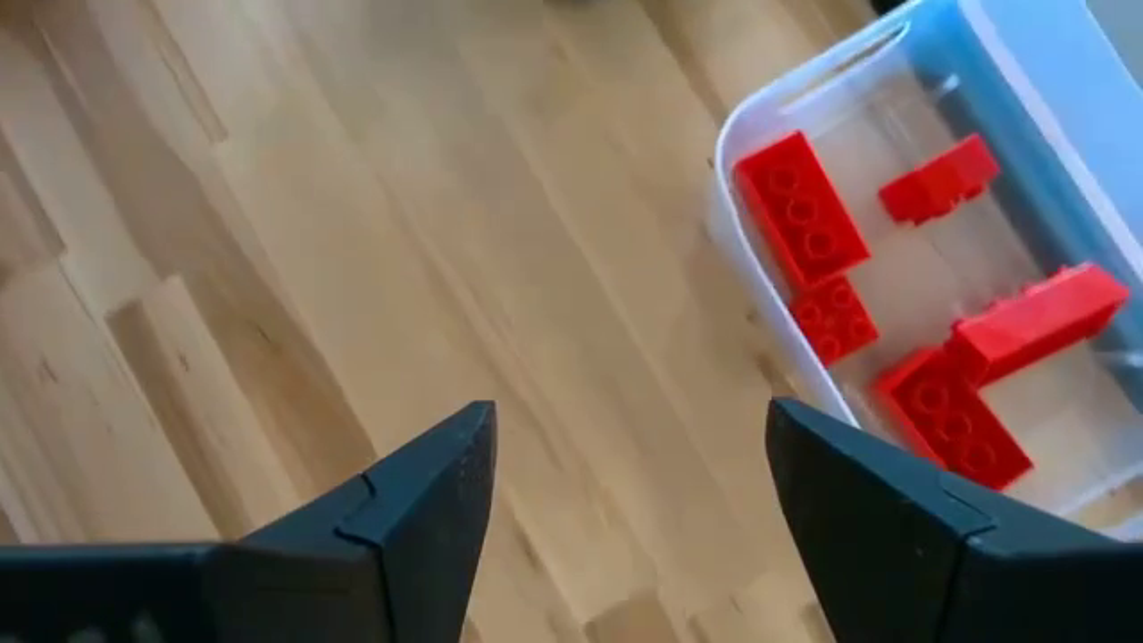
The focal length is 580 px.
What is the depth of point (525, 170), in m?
0.279
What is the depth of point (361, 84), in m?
0.283
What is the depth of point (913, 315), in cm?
26.9
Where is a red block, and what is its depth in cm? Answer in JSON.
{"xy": [788, 190], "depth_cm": 25.0}
